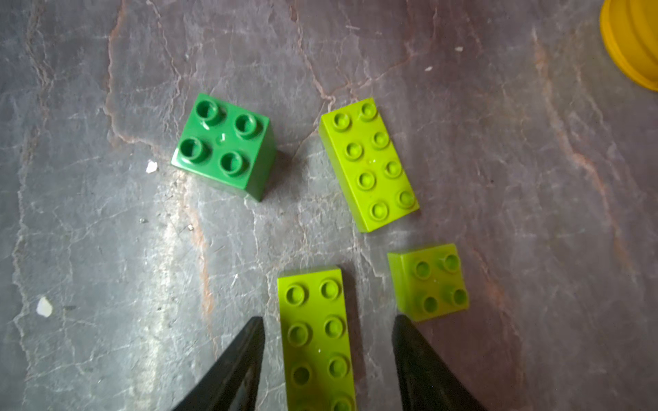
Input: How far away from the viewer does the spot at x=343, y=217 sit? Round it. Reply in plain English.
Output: The distance between the lens and the spot at x=343, y=217 is 14 centimeters.
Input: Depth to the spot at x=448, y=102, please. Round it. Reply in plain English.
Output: The spot at x=448, y=102 lies at roughly 16 centimeters from the camera.
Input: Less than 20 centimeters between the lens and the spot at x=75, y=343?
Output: Yes.
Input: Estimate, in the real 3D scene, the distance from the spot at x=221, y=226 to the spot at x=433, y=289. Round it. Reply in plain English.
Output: The spot at x=221, y=226 and the spot at x=433, y=289 sit about 12 centimeters from each other.
